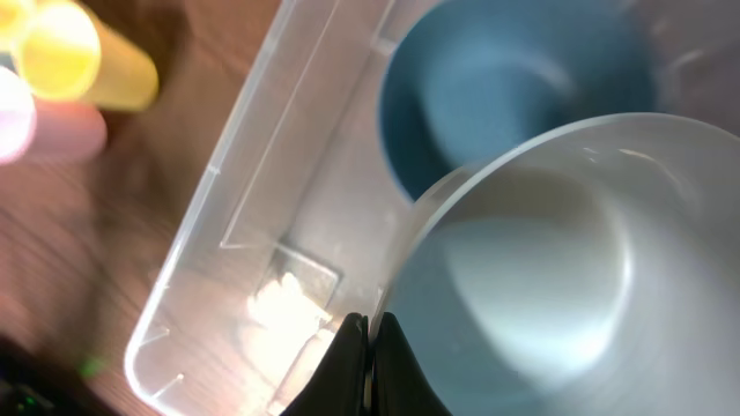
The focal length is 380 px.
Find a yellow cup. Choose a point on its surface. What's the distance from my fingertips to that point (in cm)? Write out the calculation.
Where the fingertips would meet: pixel (365, 344), depth ≈ 9.5 cm
Yellow cup: pixel (78, 62), depth ≈ 32.0 cm
Ahead = object depth − fingertip depth = 32.0 − 9.5 = 22.5 cm
Right of the fingertips ≈ -24.9 cm
Down from the fingertips ≈ -15.9 cm
Distance = √(ahead² + right² + down²) = √(22.5² + (-24.9)² + (-15.9)²) = 37.1 cm
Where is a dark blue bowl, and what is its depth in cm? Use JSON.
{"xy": [510, 68], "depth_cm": 28.0}
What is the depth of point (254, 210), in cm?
28.2
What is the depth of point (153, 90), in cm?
36.6
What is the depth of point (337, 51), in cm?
34.3
